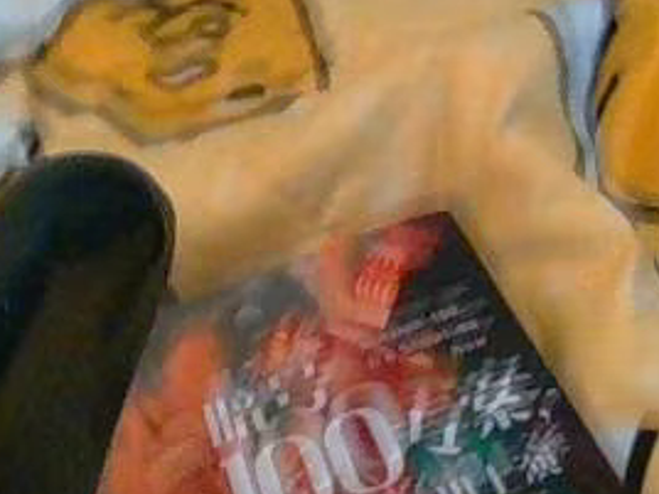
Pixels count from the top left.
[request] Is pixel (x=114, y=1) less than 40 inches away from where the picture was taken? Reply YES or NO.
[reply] YES
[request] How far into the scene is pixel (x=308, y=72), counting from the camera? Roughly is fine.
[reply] approximately 15 inches
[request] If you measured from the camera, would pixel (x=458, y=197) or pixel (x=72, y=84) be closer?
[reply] pixel (x=458, y=197)
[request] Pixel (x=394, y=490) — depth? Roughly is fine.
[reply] approximately 10 inches
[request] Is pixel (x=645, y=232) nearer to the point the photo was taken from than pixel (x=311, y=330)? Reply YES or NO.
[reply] NO
